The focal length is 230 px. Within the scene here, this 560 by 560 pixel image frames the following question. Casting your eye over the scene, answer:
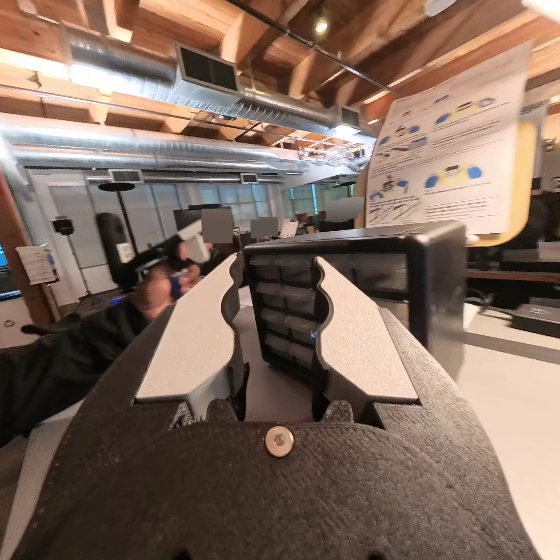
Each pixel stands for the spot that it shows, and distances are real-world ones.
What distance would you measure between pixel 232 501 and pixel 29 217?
22.087 ft

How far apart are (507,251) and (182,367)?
2.073 meters

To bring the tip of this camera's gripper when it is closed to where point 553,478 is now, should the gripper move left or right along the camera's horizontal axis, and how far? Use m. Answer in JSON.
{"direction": "right", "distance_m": 0.232}

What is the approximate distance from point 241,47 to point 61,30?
1750mm

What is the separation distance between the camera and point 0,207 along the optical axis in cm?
204.9

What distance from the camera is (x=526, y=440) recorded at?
232mm

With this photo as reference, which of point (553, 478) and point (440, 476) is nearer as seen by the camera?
point (440, 476)

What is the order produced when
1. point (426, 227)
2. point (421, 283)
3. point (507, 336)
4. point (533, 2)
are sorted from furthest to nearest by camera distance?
point (507, 336) > point (533, 2) > point (426, 227) > point (421, 283)

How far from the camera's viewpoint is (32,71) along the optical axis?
3.013 m

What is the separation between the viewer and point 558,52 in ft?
13.095

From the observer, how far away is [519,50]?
0.481 m

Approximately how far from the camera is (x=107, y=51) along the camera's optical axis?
6.457ft

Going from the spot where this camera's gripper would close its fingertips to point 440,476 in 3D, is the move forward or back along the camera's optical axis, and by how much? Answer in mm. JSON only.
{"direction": "back", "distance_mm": 107}

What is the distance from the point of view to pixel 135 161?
4799mm

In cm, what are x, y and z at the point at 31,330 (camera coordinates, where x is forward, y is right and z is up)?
(55.7, -58.9, -11.9)

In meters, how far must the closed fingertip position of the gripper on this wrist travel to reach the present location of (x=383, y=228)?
0.214

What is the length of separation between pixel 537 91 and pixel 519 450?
7.206 m

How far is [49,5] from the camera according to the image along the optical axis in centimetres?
214.1

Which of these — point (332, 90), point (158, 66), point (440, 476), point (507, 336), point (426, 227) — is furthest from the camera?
point (332, 90)

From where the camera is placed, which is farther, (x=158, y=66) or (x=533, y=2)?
(x=158, y=66)

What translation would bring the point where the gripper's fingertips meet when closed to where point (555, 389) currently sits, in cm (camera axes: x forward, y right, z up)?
(13.1, 33.4, -14.8)

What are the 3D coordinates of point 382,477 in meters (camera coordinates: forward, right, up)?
(0.046, 0.020, -0.038)

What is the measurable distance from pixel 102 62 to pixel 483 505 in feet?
10.184

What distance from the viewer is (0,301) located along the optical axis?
8.875 ft

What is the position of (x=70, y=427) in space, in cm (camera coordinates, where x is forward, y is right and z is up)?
(5.5, -4.9, -3.5)

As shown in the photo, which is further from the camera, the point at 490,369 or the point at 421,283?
the point at 490,369

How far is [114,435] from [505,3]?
5.093 metres
